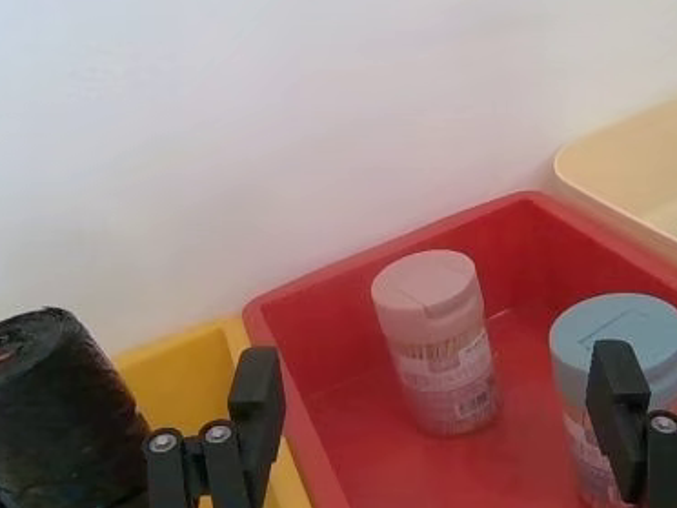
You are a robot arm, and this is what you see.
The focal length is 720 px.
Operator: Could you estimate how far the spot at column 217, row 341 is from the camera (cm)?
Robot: I'd estimate 38.2 cm.
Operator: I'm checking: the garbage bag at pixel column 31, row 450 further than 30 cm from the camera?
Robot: No.
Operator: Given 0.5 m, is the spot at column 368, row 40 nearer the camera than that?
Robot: Yes.
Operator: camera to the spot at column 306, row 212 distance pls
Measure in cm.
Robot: Depth: 40.7 cm.
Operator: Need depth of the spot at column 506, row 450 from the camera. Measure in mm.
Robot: 345 mm, roughly.
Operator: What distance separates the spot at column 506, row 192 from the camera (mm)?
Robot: Somewhere near 452 mm.
